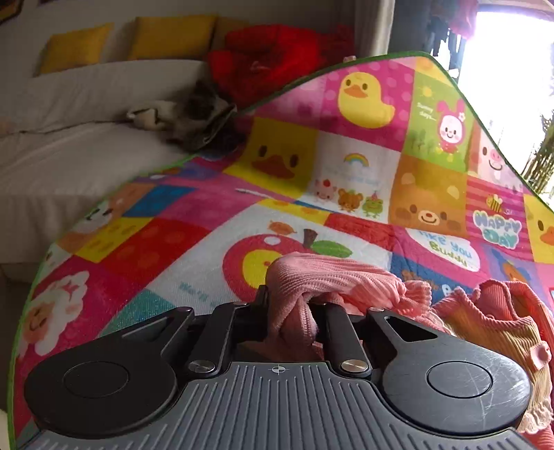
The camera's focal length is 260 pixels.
Let me know the depth of the grey-brown garment located at [194, 114]. Roughly is fine. Write numbers in words.
Answer:
Seventy-five centimetres.
Need the camera-distance difference: pixel [79, 87] minus pixel [394, 102]. Roughly is fine. Write numbers in words.
Answer:
Thirty-two centimetres.
How far does the pink fabric located at [332, 277] lie from the point of view of this shot? Roughly is fine. Write numbers in words.
Answer:
Twelve centimetres.
